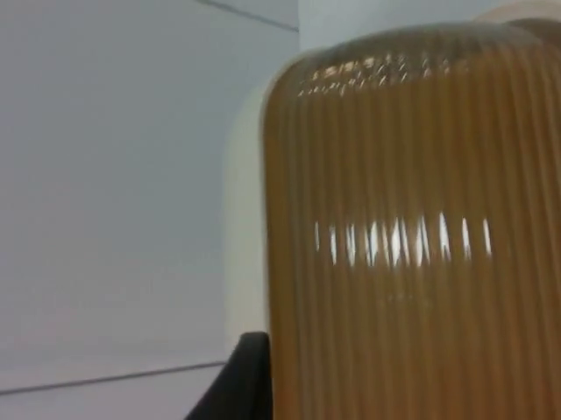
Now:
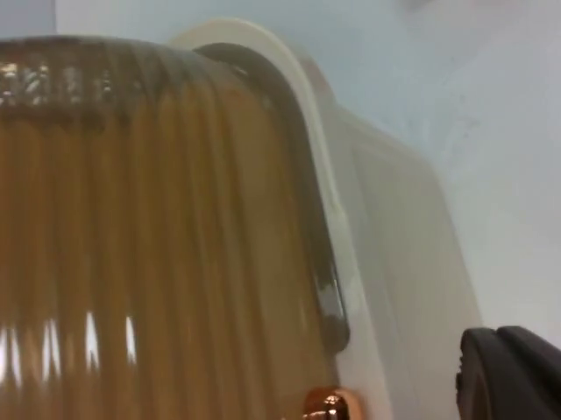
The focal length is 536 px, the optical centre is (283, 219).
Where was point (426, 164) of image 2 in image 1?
out of view
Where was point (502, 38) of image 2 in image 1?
out of view
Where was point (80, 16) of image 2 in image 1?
out of view
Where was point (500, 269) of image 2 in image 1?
out of view
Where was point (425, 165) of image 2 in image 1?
out of view
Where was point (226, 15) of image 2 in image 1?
out of view
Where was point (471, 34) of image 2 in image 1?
out of view
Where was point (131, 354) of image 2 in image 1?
[486, 235]
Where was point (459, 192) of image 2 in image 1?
out of view
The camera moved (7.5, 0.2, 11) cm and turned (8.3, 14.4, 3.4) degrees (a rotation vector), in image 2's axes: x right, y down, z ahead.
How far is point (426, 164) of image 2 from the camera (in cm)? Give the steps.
In image 1: out of view, so can't triangulate
Estimated depth ≈ 29.2 cm
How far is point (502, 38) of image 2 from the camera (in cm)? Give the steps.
In image 1: out of view, so can't triangulate
Estimated depth ≈ 27.5 cm
